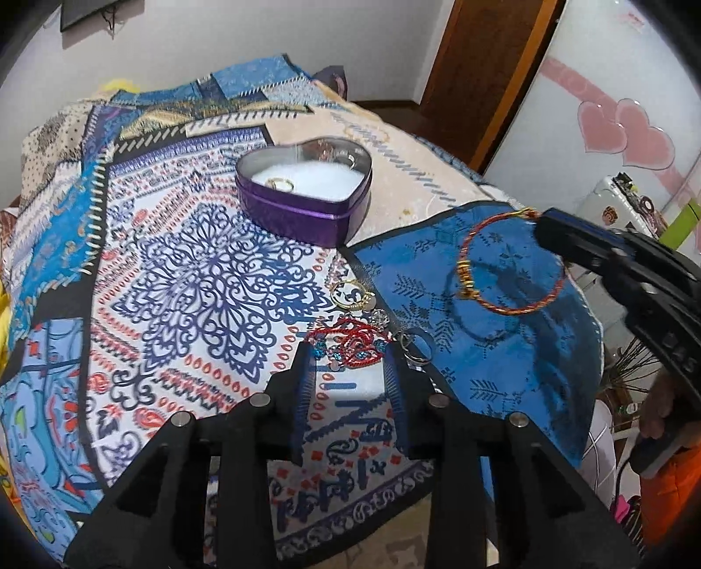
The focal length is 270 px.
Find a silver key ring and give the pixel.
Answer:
[414, 350]

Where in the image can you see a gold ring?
(281, 184)

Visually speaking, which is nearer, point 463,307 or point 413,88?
point 463,307

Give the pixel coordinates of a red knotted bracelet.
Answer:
(351,342)

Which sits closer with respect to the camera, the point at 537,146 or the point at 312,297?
the point at 312,297

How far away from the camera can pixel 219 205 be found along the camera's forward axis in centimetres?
18.1

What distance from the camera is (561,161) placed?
0.73 m

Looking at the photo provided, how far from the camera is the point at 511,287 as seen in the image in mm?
160

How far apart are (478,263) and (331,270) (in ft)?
0.32

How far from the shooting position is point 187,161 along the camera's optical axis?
0.646 feet

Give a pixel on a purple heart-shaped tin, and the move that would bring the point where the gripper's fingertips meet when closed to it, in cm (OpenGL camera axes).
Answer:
(307, 201), offset (-2.4, 8.0, -1.4)

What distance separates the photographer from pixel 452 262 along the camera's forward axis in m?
0.17

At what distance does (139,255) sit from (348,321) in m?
0.15

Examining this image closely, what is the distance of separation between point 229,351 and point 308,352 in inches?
1.64

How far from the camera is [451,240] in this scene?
175 millimetres

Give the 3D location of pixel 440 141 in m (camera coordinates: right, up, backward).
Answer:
(0.618, 0.976, -1.616)

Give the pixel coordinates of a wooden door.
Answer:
(478, 66)

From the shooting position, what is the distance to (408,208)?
7.79 inches

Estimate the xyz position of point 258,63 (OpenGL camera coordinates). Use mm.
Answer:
(-243, 575, -502)

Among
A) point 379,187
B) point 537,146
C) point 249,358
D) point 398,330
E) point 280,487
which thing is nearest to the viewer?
point 280,487

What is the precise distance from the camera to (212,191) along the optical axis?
0.19 meters

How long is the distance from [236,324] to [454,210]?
0.578 ft

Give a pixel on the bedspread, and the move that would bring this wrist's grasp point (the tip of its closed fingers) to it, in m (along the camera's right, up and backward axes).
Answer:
(197,280), offset (-0.088, 0.036, -0.006)
